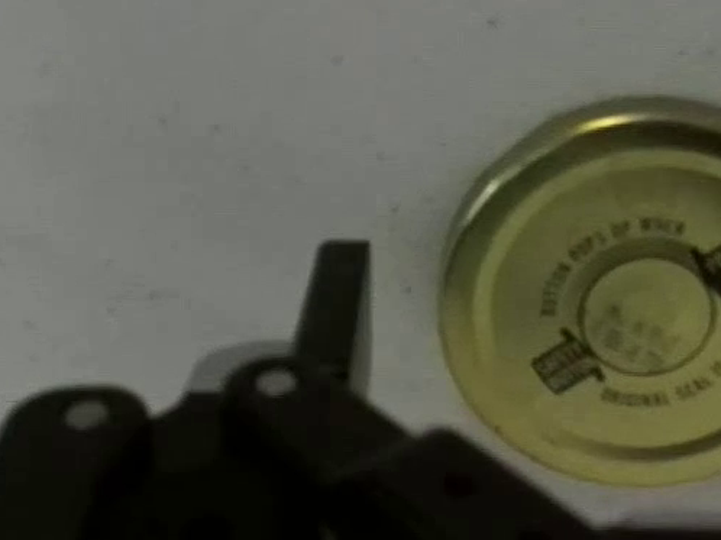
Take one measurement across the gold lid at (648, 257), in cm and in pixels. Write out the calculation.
True size ≈ 6.1 cm
Edges: (648, 99), (648, 484)
Size in pixels = 484 − 99 = 385 px
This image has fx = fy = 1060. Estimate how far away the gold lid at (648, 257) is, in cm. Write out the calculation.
Distance = focal length × true size / size in pixels = 1060 × 6.1 / 385 = 16.8 cm
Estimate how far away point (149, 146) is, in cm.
16.4
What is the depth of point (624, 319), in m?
0.160
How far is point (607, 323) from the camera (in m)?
0.160
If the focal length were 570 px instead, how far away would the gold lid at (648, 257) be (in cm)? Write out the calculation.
Distance = focal length × true size / size in pixels = 570 × 6.1 / 385 = 9.0 cm
